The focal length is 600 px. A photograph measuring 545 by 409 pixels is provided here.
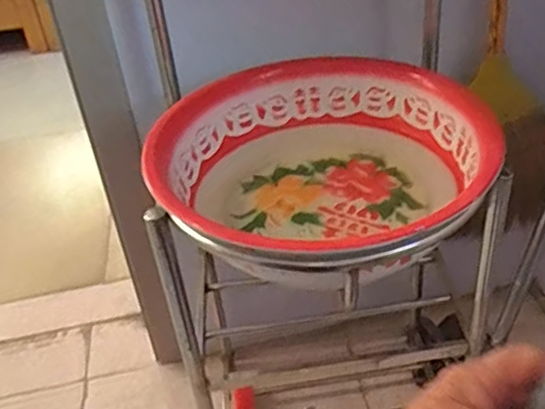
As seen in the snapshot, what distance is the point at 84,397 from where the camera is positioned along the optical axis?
3.978 ft

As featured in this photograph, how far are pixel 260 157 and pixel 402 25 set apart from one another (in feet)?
1.117

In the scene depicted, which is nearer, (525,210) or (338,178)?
(338,178)

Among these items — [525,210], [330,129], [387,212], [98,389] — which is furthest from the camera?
[98,389]

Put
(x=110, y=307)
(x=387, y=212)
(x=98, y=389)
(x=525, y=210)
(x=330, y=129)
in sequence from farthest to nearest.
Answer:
(x=110, y=307) > (x=98, y=389) > (x=525, y=210) > (x=330, y=129) > (x=387, y=212)

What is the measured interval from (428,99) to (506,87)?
25.3 cm

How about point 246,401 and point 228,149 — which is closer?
point 228,149

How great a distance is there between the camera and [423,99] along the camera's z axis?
767mm

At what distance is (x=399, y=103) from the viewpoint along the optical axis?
801mm

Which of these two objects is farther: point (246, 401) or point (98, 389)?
point (98, 389)

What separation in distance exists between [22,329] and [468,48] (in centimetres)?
111.2

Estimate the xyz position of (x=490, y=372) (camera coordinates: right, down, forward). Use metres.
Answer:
(0.129, 0.099, 0.355)

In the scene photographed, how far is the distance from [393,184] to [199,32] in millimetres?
351

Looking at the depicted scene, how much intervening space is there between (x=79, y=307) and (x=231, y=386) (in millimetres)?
501

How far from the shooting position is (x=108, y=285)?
1408 millimetres

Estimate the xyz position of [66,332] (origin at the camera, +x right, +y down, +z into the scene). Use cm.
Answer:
(-42.9, 26.5, 132.0)

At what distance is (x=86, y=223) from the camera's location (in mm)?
1694

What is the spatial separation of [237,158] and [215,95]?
89 mm

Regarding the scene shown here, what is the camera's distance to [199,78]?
92.7 cm

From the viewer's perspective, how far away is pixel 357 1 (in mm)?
902

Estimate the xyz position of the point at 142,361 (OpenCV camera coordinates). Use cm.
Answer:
(-25.4, 30.9, 124.1)

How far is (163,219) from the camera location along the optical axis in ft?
2.078

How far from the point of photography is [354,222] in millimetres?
692
